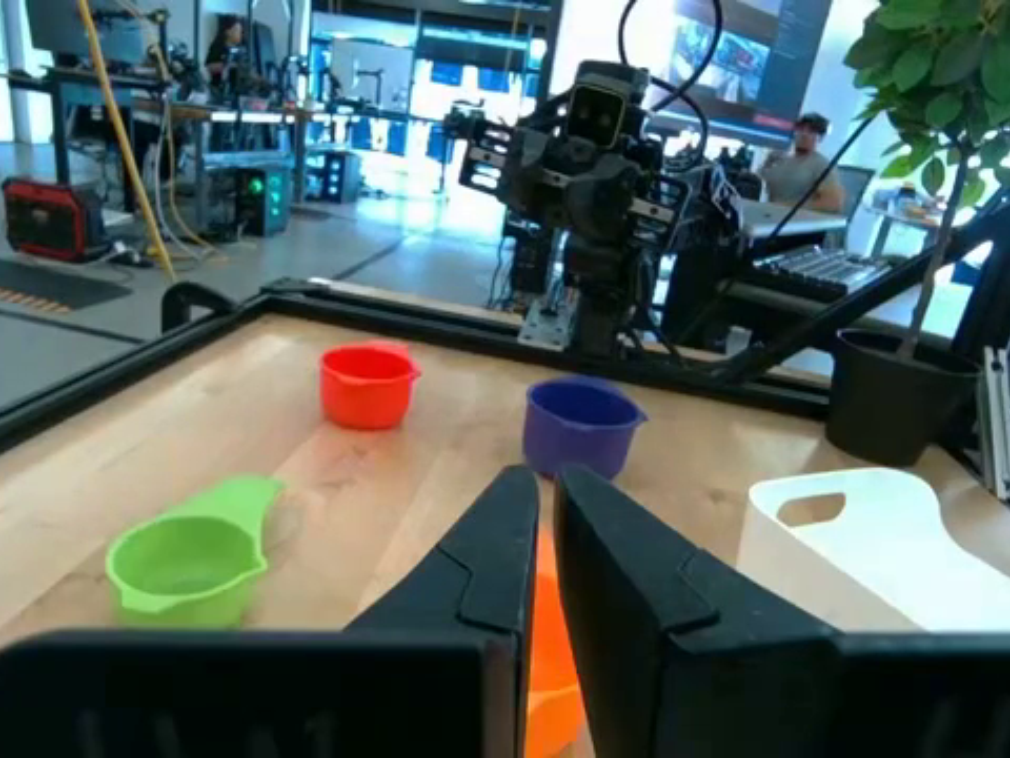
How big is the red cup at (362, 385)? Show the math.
True size ~ 6.8 cm
Opposite edges: (320, 385), (411, 385)
Apparent size = 411 - 320 = 91 px
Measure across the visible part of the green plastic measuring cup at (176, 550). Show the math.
True size ~ 6.6 cm
Opposite edges: (110, 548), (262, 554)
Apparent size = sqrt((262 - 110)**2 + (554 - 548)**2) = 152 px
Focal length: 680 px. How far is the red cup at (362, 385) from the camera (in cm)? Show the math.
Distance = focal length * true size / apparent size = 680 * 6.8 / 91 = 50.8 cm
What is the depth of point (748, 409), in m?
0.69
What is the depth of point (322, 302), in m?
0.77
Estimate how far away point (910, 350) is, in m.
0.64
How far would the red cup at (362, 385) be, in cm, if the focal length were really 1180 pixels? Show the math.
Distance = focal length * true size / apparent size = 1180 * 6.8 / 91 = 88.2 cm
